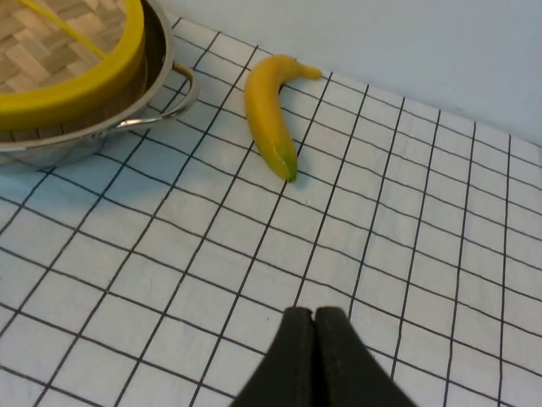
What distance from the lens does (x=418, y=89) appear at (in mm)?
628

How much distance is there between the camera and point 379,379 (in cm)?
8.3

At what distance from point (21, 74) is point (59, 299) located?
0.566 feet

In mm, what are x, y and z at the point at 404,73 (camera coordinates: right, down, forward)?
(161, -157, 616)

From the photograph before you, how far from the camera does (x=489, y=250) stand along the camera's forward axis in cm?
51.3

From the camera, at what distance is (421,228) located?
0.511 m

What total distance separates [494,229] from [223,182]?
0.945 feet

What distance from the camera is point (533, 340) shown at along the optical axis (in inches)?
18.09

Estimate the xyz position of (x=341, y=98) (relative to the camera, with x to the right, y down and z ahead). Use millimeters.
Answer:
(84, -124, 604)

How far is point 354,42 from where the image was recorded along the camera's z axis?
0.603 metres

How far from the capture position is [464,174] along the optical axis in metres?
0.572

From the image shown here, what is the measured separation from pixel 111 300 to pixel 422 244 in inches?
11.46

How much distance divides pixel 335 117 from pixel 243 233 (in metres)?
0.198

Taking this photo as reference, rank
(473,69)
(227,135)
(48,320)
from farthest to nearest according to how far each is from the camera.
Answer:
(473,69) > (227,135) > (48,320)

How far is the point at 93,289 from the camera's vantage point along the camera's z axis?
408 millimetres

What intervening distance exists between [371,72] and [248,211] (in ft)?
0.871

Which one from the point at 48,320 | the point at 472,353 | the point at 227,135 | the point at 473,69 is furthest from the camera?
the point at 473,69

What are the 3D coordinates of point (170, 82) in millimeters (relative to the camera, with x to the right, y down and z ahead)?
(-108, -130, 561)

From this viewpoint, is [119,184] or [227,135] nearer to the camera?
[119,184]

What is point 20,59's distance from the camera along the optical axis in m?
0.403

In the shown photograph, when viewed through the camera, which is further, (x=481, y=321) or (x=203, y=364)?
(x=481, y=321)

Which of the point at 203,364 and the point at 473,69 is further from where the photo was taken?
the point at 473,69
